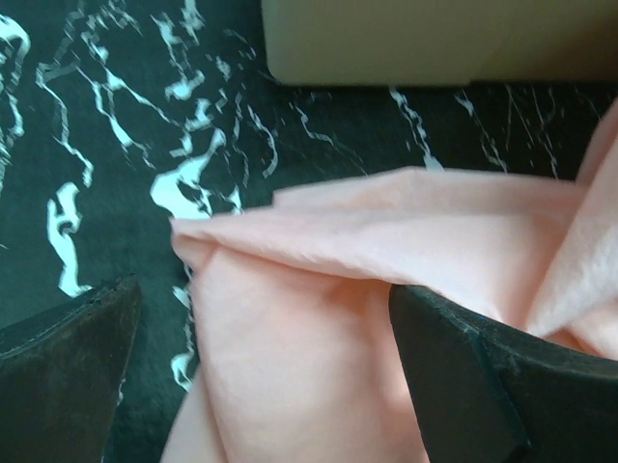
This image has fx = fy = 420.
Q: Check whether the distance from the camera to the surface at (131, 353) exceeds 30 centimeters. Reply YES or NO.
A: NO
Q: 9 centimeters: is the surface at (262, 417) farther than that from the camera? Reply YES or NO.
A: YES
Q: From where this photo was taken, how far away is the surface at (38, 202)?
A: I'd estimate 17.4 centimeters.
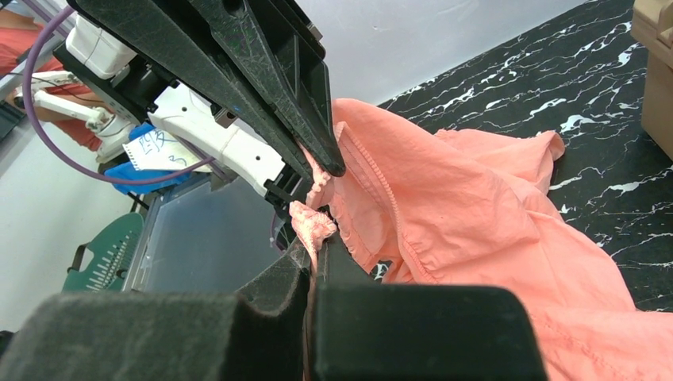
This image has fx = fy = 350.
Q: Check whether the distance from the camera to the surface at (181, 239) exceeds 110 centimeters. Reply YES or NO.
A: NO
Q: 90 centimeters: is the surface at (478, 255) farther than that from the camera? Reply YES or NO.
A: NO
Q: From where this photo was taken, how far away is the surface at (552, 134)?
A: I'd estimate 44.7 centimeters.
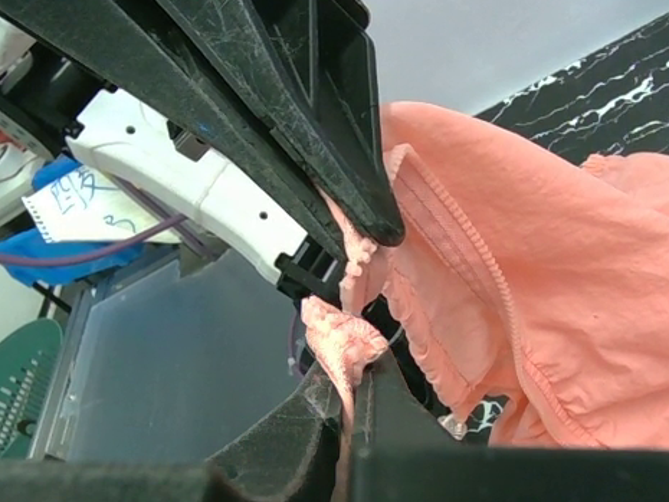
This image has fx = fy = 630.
Q: Check whether the distance from the camera to the surface at (171, 85) exceeds 20 centimeters. Reply YES or NO.
A: NO
Q: 26 centimeters: is the surface at (228, 64) farther than that from the camera? Reply YES or NO.
A: NO
Q: From where this photo was taken, how far away is the surface at (589, 97)?
A: I'd estimate 63.7 centimeters.
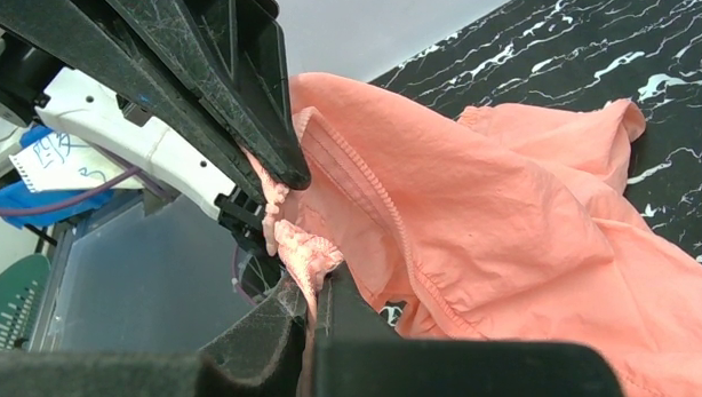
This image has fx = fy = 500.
Q: Check whether the distance from the camera to the surface at (274, 36) exceeds 9.9 centimeters. Reply YES or NO.
A: YES
Q: 40 centimeters: is the surface at (487, 93) farther than that from the camera? Reply YES or NO.
A: YES
Q: From where this photo was taken, how far away is the surface at (252, 257)?
A: I'd estimate 63.2 centimeters.
